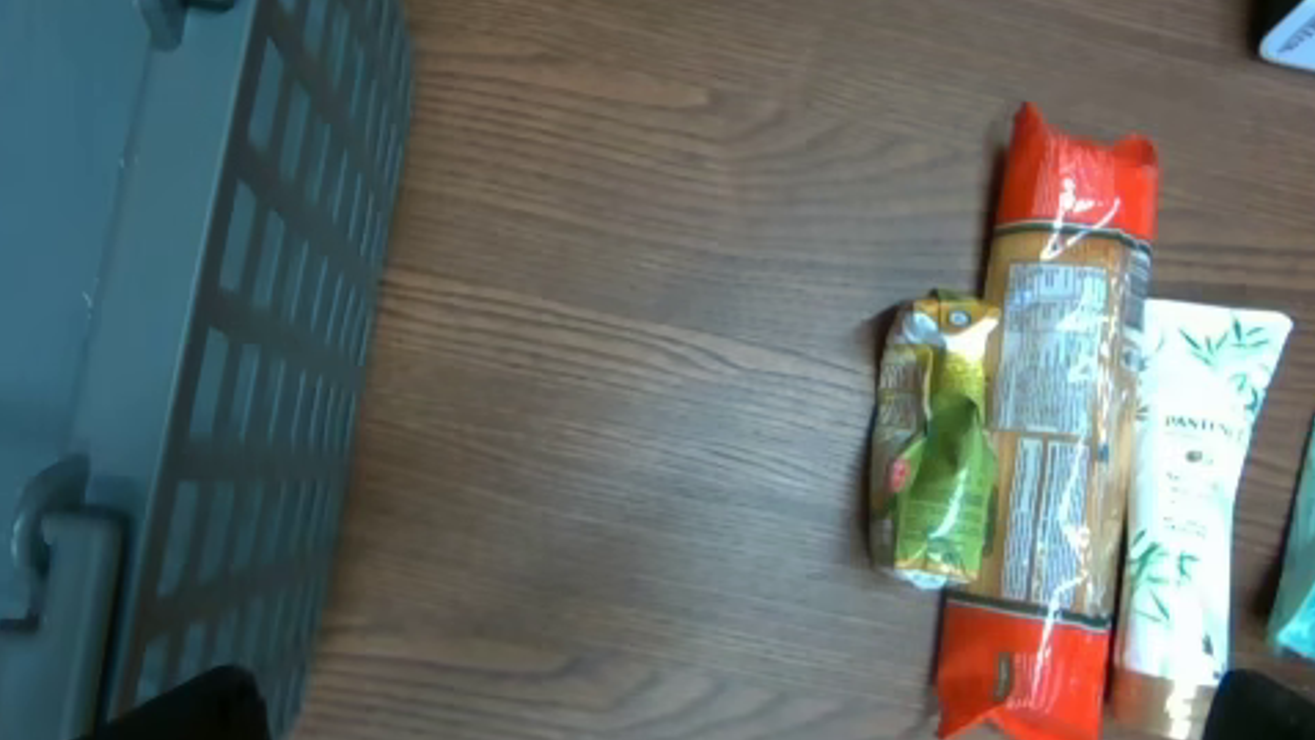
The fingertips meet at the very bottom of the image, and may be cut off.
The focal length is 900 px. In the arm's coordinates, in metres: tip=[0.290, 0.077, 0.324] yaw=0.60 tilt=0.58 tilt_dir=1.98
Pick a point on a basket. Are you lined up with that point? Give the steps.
Basket: pixel (53, 521)
Where the gripper would land: (632, 550)
Error right in the image ~ -0.103 m
Error up in the image ~ 0.020 m
Image right, in the arm's axes = (cos(yaw), sin(yaw)) = (cos(0.60), sin(0.60)) = (0.825, 0.565)
Image up, in the arm's axes = (-sin(yaw), cos(yaw)) = (-0.565, 0.825)
Move = error right * image right + error up * image up = -0.103 * (0.825, 0.565) + 0.020 * (-0.565, 0.825) = (-0.096, -0.042) m
New position = tip + move = (0.290, 0.077) + (-0.096, -0.042) = (0.194, 0.035) m
Length of the move = sqrt((-0.096)**2 + (-0.042)**2) = 0.105 m
Lined up (within 0.02 m)? 0.105 >= 0.02, so no
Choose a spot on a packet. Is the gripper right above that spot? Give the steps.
Packet: pixel (933, 469)
Where the gripper would land: (632, 550)
Error right in the image ~ 0.129 m
Error up in the image ~ 0.039 m
Image right, in the arm's axes = (cos(yaw), sin(yaw)) = (cos(0.60), sin(0.60)) = (0.825, 0.565)
Image up, in the arm's axes = (-sin(yaw), cos(yaw)) = (-0.565, 0.825)
Move = error right * image right + error up * image up = 0.129 * (0.825, 0.565) + 0.039 * (-0.565, 0.825) = (0.084, 0.105) m
New position = tip + move = (0.290, 0.077) + (0.084, 0.105) = (0.374, 0.182) m
Length of the move = sqrt(0.084**2 + 0.105**2) = 0.134 m
Lined up (within 0.02 m)? 0.134 >= 0.02, so no
